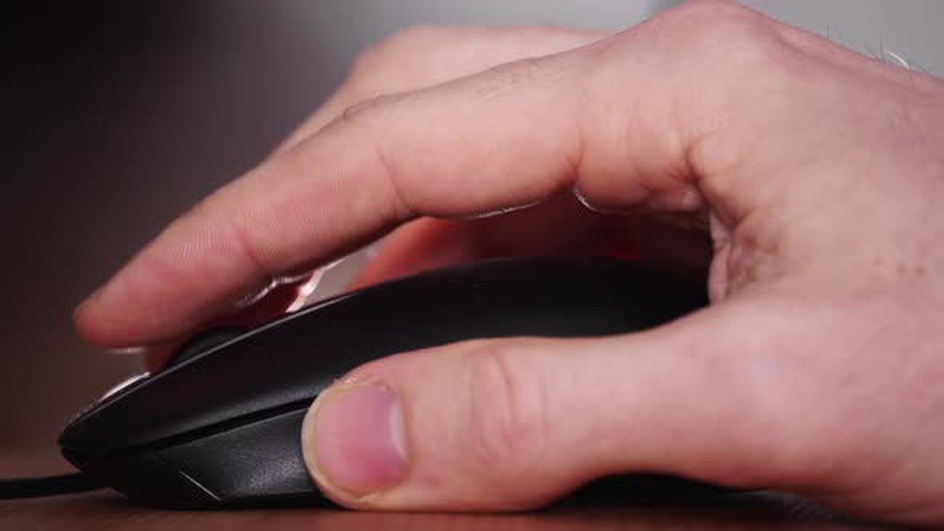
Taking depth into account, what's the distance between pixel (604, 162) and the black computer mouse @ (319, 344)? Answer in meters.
~0.058 meters
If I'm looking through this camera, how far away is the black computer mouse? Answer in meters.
~0.244 meters
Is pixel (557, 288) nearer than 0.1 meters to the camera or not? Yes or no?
no
